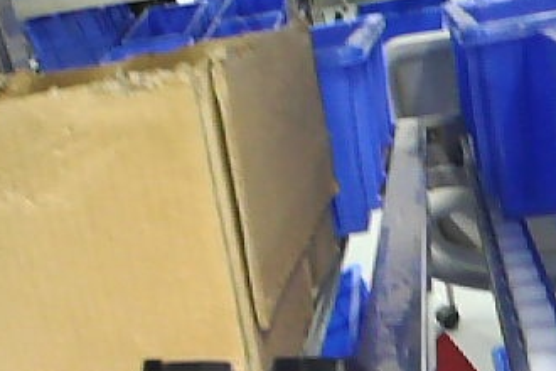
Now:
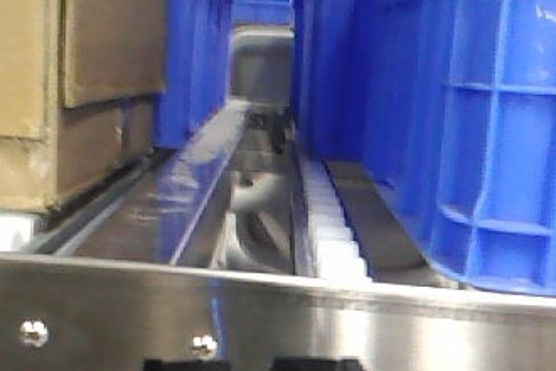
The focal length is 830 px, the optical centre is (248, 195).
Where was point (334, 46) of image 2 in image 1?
[507, 95]
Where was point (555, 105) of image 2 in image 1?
out of view
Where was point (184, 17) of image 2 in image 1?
[344, 108]
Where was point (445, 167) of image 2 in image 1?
out of view
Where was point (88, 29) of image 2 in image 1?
[267, 234]
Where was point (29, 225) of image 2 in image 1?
out of view
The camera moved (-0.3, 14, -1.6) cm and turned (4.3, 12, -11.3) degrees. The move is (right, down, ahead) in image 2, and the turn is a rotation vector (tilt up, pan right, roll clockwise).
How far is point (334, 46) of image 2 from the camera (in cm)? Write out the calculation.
Match in image 1: (507, 95)
Lens distortion: small
With the camera's turn undone = (507, 95) rotated by (-4.3, -12, 11.3) degrees = (333, 194)
Disparity in y = 194 - 46 = 148 px
Pixels from centre = 194 - 195 = -1 px
Depth = (focal length · move down - pixels from centre · move ahead) / disparity = (830 · 14 - (-1) · (-1.6)) / 148 = (11620 - 1.6) / 148 = 11618.4 / 148 = 78.5 cm
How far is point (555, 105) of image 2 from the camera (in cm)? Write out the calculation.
Match in image 1: out of view, so can't triangulate
Depth by eye ≈ 32.5 cm
